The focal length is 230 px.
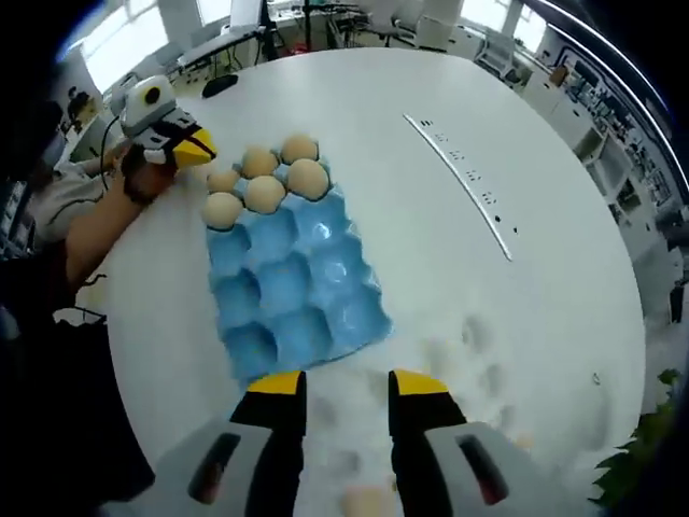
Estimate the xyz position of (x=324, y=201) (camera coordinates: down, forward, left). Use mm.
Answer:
(-64, 219, 23)

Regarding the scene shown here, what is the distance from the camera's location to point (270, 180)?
0.661 ft

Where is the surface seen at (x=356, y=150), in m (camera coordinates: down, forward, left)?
(-0.160, 0.285, -0.012)

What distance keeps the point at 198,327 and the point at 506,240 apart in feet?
1.260

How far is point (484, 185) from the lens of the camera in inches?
10.81

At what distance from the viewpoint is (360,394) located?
161 millimetres

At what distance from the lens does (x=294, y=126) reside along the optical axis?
305 mm

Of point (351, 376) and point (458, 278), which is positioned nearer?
point (351, 376)

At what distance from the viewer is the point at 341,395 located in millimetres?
160

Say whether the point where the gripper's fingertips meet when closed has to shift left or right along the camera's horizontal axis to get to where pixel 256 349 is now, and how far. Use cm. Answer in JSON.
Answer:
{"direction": "left", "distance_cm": 8.9}

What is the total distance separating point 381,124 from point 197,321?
37.5 cm

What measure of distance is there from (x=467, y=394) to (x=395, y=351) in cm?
8.8

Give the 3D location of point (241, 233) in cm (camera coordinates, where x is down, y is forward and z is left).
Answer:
(-3.2, 20.3, 10.4)

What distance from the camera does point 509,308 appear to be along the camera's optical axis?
0.214 meters

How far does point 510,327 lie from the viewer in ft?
0.677

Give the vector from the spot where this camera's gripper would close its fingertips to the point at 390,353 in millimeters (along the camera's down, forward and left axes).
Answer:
(16, 45, -23)

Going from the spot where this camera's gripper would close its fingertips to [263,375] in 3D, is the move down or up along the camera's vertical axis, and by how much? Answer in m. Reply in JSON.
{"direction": "down", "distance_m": 0.035}

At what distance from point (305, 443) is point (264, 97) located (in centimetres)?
55.1

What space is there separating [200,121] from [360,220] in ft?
1.385

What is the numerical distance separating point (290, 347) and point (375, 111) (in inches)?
14.87

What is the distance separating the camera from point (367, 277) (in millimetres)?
190

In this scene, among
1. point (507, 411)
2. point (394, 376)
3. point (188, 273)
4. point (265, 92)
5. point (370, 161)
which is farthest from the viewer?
point (265, 92)

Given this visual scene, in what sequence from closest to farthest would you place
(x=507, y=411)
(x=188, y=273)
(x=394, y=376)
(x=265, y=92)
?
(x=394, y=376) < (x=507, y=411) < (x=188, y=273) < (x=265, y=92)

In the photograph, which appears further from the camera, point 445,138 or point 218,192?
point 445,138

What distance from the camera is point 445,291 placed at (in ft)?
0.723

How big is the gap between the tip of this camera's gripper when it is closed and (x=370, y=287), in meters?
0.072
